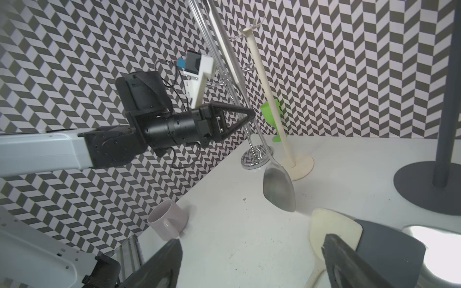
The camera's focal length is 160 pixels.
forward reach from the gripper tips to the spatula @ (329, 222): 17.9 centimeters.
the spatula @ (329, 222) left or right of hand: Right.
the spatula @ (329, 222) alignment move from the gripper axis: Right: 18.8 centimeters / down: 19.5 centimeters.
